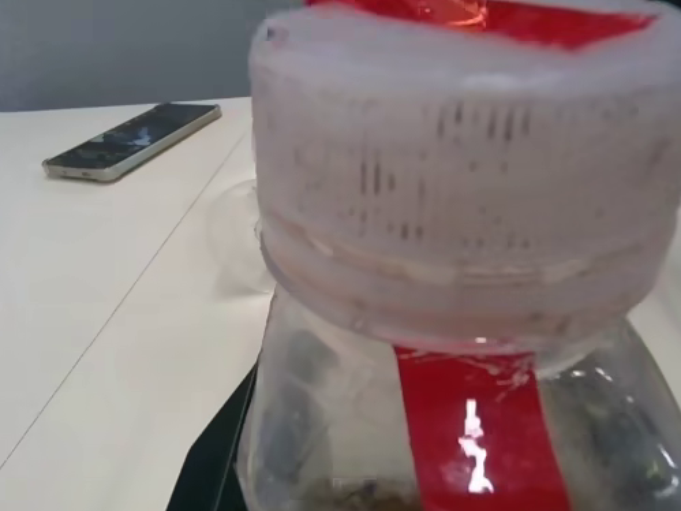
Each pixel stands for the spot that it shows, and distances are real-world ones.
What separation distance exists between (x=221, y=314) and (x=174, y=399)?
0.058 metres

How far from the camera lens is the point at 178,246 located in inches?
14.00

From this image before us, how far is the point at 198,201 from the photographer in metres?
0.412

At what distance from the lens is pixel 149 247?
0.359 m

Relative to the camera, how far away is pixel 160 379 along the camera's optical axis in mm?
255

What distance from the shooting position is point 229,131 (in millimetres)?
535

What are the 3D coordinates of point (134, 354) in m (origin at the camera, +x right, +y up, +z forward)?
(-0.102, -0.049, 0.272)

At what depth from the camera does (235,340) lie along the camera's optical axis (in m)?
0.270

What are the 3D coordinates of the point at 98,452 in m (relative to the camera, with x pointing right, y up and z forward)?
(-0.099, -0.081, 0.223)

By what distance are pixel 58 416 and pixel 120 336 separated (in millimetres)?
52

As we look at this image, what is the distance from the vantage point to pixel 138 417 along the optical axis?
0.777 feet

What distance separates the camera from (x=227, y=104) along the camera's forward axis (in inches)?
23.74

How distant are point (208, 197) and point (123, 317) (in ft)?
0.460

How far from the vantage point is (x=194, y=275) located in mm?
325

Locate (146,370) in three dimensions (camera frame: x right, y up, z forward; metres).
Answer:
(-0.092, -0.055, 0.261)

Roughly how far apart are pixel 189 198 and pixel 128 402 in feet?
0.668
